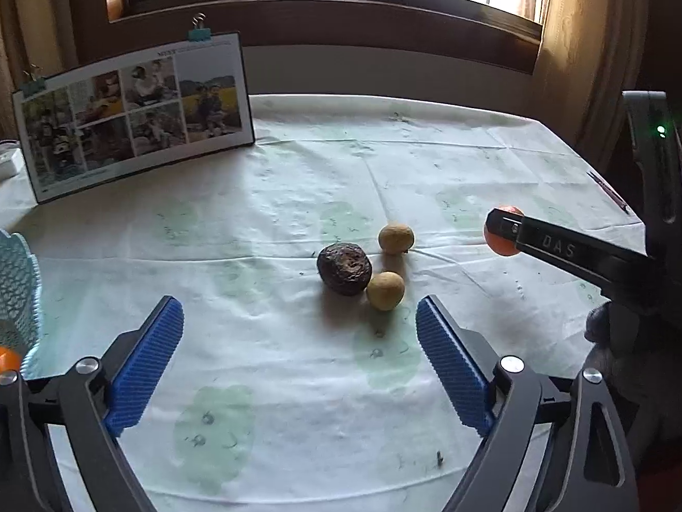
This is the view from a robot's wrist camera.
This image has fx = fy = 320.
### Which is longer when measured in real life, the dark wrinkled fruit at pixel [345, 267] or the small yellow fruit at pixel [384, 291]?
The dark wrinkled fruit

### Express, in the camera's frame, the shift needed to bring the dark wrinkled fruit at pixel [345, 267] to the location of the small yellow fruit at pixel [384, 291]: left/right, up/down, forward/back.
2.6 cm right, then 1.5 cm down, then 1.0 cm back

